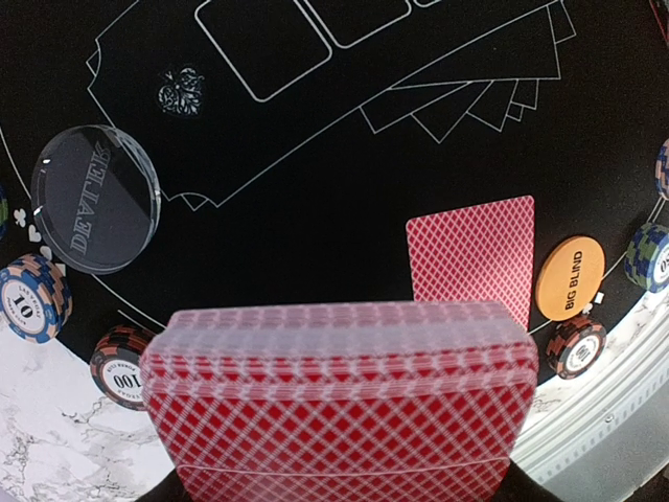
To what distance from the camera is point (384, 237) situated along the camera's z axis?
141 mm

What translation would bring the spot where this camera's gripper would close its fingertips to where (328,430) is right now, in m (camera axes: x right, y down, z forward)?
(-0.003, -0.028, -0.045)

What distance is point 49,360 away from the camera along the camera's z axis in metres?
0.147

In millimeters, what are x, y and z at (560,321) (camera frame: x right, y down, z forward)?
(126, 36, 174)

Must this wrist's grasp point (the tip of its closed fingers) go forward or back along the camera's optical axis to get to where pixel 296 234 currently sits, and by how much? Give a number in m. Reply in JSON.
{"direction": "forward", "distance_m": 0.044}

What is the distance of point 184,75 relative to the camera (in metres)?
0.108

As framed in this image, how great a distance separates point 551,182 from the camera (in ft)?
0.461

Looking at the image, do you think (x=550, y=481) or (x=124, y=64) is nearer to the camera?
(x=124, y=64)

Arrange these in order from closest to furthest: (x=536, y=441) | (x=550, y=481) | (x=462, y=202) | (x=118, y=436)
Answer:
(x=462, y=202) → (x=118, y=436) → (x=536, y=441) → (x=550, y=481)

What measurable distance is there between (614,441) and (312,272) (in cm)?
38.5

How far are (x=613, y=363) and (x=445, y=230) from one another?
200mm

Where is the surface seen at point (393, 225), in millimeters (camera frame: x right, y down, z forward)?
(21, -13, 140)

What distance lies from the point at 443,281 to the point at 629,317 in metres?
0.164

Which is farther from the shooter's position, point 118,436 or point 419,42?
point 118,436

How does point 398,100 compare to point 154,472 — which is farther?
point 154,472

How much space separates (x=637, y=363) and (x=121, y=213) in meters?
0.365

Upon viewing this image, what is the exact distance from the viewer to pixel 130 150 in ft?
0.358

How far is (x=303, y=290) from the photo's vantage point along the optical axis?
0.146 m

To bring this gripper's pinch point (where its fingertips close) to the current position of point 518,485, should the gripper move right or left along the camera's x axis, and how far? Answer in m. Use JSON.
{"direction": "right", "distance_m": 0.035}

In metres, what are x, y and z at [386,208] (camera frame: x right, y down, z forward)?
(0.018, -0.019, 0.137)

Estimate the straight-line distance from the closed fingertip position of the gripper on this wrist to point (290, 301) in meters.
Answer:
0.069

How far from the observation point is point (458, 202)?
5.50 inches

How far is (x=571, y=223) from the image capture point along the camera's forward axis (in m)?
0.150

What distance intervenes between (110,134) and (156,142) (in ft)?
0.061

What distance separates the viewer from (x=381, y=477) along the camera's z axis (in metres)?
0.052

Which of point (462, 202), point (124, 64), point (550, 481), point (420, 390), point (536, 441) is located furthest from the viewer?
point (550, 481)

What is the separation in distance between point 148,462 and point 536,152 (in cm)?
28.7
